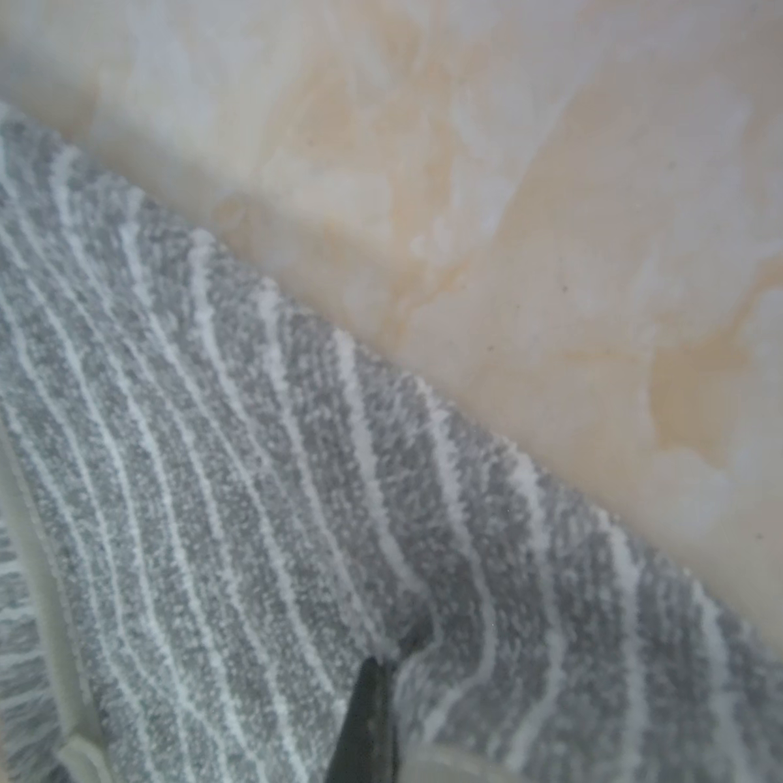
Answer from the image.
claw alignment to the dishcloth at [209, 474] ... 4.9 cm to the left, then 3.0 cm up
